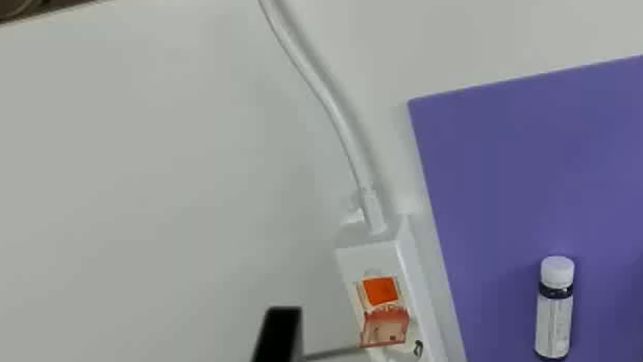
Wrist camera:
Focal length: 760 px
[request] Along the viewing direction, how far away is the lone bottle, in cm? Format: JSON
[reply] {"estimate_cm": 51.2}
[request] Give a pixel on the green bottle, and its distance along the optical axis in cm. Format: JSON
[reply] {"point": null, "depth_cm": null}
